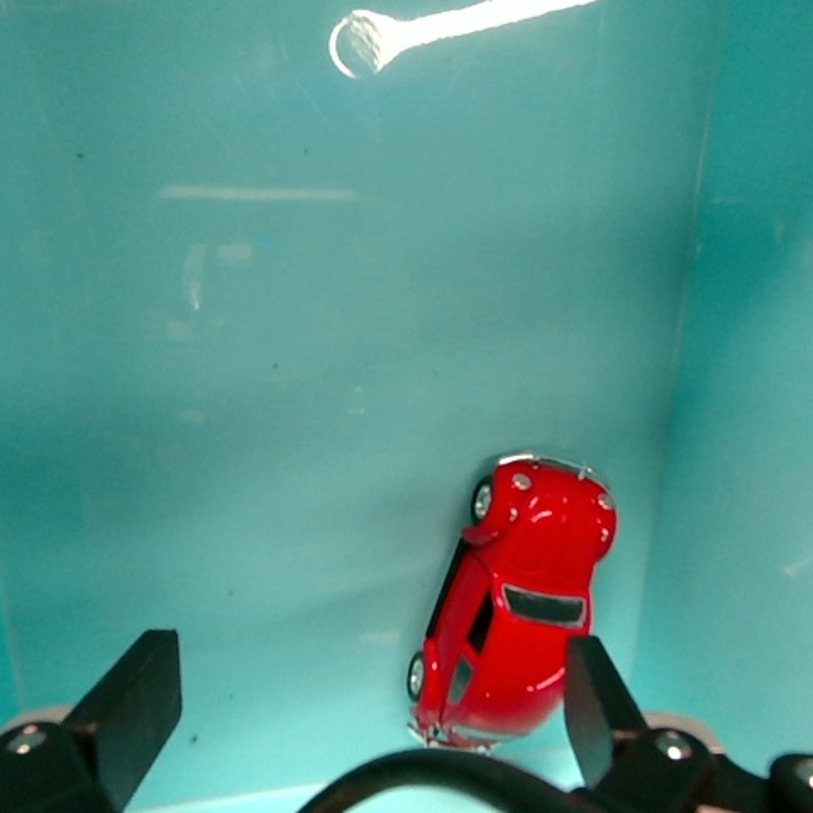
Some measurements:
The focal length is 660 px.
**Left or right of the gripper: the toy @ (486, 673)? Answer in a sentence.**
That's right.

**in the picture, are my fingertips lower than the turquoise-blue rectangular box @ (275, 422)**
Yes.

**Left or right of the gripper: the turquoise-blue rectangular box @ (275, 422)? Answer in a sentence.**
That's left.

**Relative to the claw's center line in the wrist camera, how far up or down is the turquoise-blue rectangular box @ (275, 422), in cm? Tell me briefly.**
5.1 centimeters up in the wrist view.

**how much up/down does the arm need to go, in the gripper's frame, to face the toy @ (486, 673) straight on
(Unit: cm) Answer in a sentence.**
That's 3.0 centimeters down, gripper frame.

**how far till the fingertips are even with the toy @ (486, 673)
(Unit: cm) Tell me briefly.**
Roughly 4.3 centimeters ahead of the tips.

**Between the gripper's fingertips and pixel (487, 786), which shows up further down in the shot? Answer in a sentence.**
In the shot, pixel (487, 786) appears further down.

